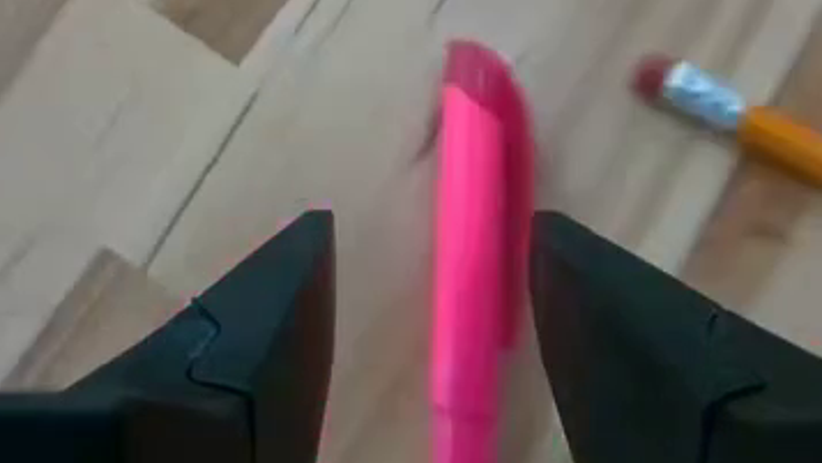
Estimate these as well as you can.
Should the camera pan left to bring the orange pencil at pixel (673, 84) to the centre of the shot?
No.
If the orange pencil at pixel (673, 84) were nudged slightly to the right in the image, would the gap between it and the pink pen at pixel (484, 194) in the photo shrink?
No.
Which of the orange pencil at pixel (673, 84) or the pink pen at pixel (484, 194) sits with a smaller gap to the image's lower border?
The pink pen.
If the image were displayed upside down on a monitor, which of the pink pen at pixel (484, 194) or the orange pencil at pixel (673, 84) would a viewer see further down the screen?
The orange pencil.
